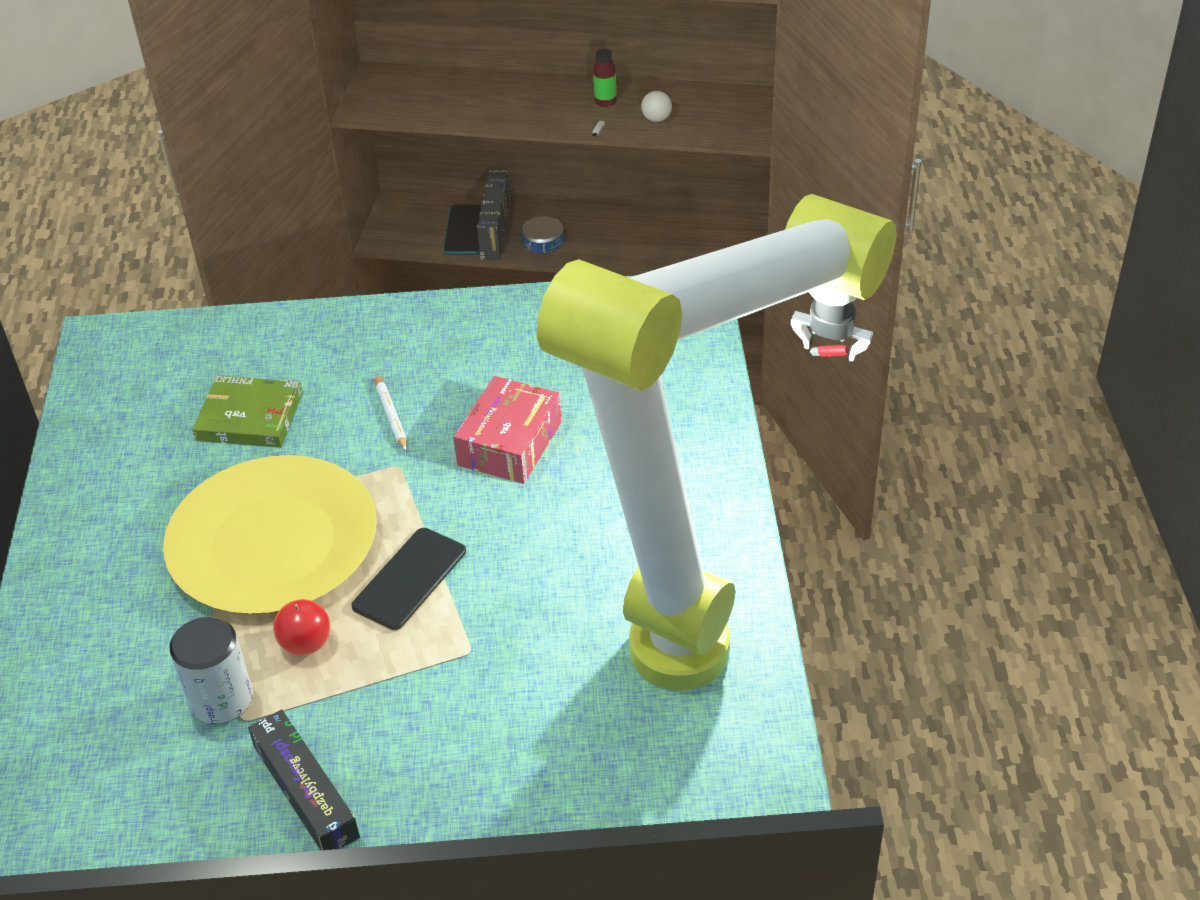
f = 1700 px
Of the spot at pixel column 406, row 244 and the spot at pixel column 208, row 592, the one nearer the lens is the spot at pixel column 208, row 592.
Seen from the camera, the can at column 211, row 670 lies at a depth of 186 cm.
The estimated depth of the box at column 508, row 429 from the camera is 218 cm.
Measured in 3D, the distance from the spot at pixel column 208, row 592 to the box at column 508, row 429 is 43 cm.
